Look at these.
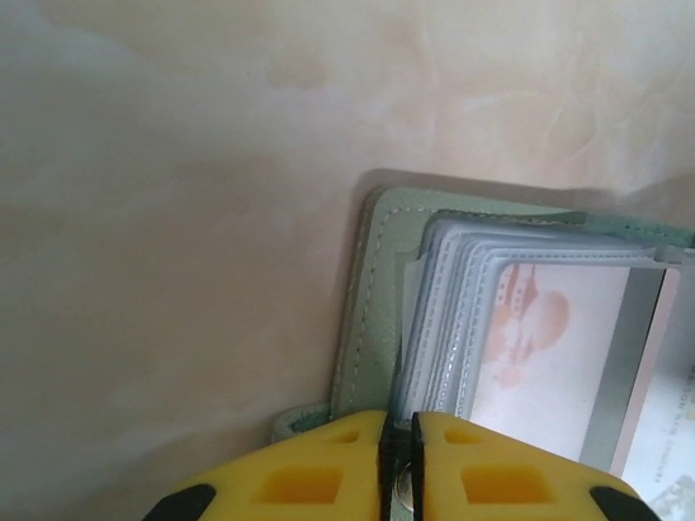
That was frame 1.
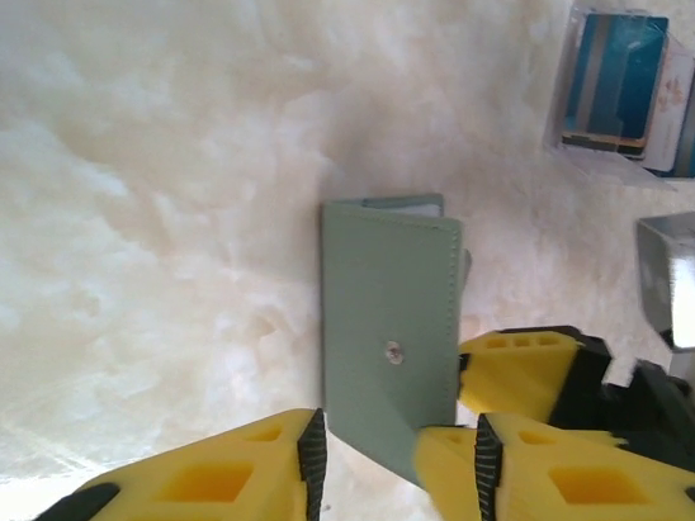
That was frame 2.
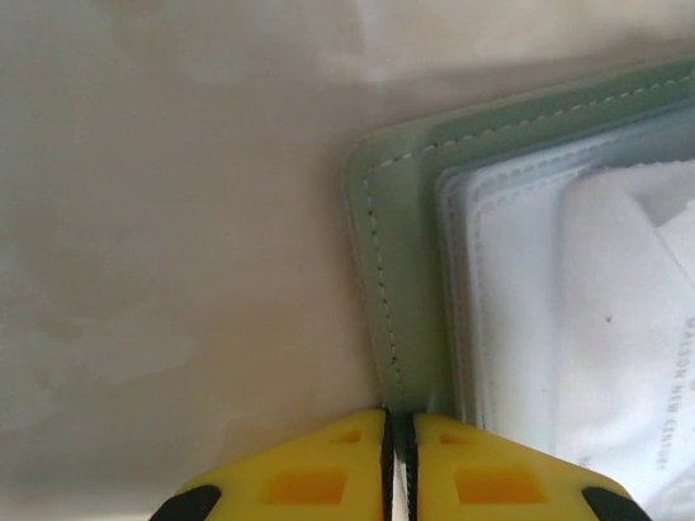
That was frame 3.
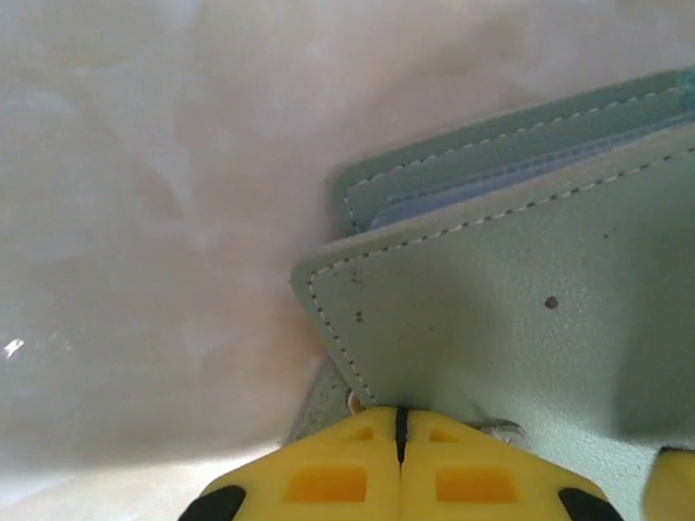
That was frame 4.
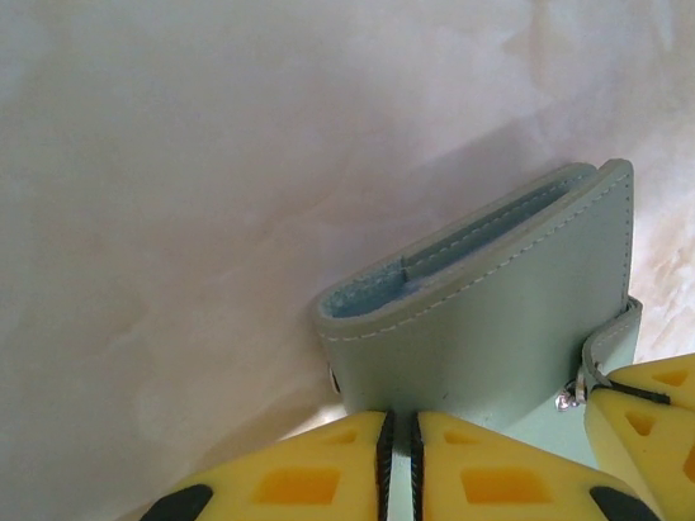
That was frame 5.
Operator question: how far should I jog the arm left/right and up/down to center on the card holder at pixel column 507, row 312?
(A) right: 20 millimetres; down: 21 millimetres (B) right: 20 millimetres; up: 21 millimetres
(B) right: 20 millimetres; up: 21 millimetres
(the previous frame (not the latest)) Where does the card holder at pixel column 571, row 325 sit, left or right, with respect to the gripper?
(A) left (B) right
(B) right
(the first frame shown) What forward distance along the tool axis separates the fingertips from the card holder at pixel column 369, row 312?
6 millimetres
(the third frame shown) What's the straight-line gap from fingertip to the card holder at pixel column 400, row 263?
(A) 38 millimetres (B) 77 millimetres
(A) 38 millimetres
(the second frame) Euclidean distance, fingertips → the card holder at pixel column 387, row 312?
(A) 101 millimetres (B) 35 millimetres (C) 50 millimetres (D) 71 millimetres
(A) 101 millimetres
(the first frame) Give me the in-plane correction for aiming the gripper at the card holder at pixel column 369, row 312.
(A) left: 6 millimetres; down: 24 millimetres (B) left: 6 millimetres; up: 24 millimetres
(B) left: 6 millimetres; up: 24 millimetres
